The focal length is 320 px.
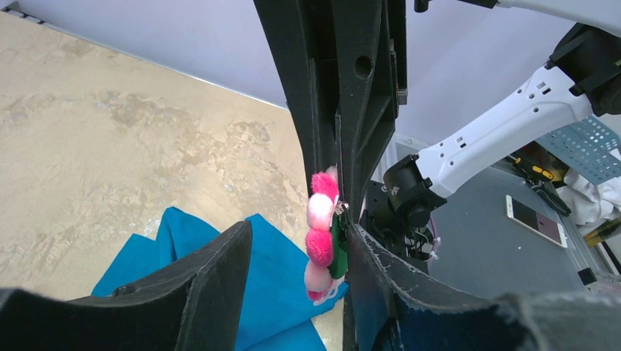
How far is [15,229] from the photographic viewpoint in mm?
369

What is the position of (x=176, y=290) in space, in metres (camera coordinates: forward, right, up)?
(0.070, -0.031, -0.025)

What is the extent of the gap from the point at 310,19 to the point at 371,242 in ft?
0.356

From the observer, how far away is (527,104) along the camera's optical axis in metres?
0.377

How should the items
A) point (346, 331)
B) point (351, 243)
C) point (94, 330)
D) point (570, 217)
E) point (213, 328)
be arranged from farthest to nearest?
point (570, 217) > point (346, 331) > point (351, 243) > point (213, 328) > point (94, 330)

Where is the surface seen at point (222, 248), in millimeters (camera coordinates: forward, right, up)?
(104, -30, -24)

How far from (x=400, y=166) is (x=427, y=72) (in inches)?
11.49

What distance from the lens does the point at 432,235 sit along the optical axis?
0.582m

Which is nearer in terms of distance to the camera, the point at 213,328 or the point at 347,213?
the point at 213,328

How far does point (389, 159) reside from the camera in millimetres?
695

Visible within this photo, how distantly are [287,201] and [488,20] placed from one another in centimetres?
49.2

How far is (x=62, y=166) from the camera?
17.20 inches

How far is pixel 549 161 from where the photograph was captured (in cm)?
98.7

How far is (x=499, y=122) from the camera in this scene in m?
0.395

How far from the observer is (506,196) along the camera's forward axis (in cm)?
75.8

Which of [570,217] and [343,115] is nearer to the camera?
[343,115]

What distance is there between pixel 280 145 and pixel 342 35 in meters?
0.480
